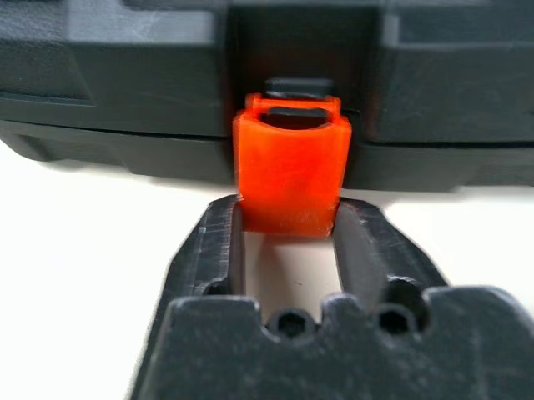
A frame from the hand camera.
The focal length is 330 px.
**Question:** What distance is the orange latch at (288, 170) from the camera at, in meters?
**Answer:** ~0.084 m.

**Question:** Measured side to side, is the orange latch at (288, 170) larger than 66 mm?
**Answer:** Nope.

